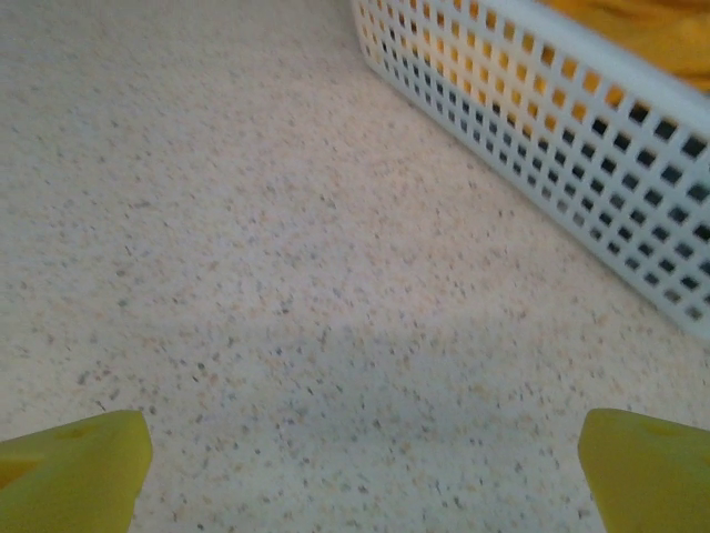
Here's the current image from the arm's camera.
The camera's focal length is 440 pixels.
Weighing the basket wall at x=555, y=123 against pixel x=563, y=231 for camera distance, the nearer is the basket wall at x=555, y=123.
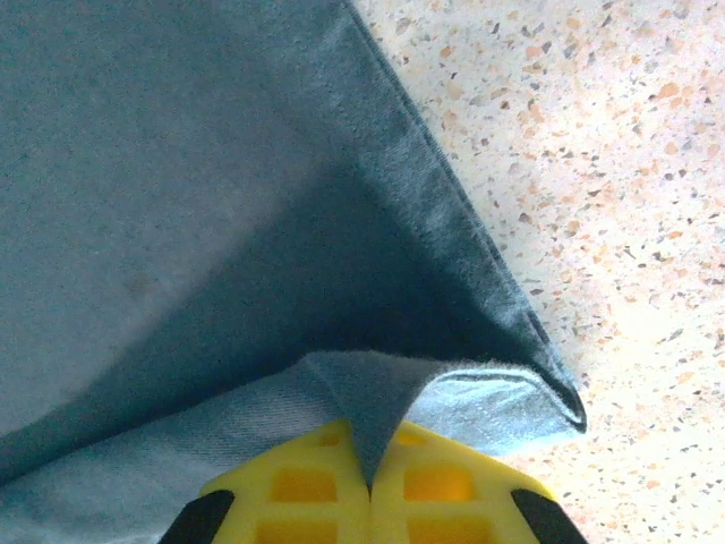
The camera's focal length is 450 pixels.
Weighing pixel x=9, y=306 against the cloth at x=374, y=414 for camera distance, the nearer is the cloth at x=374, y=414.
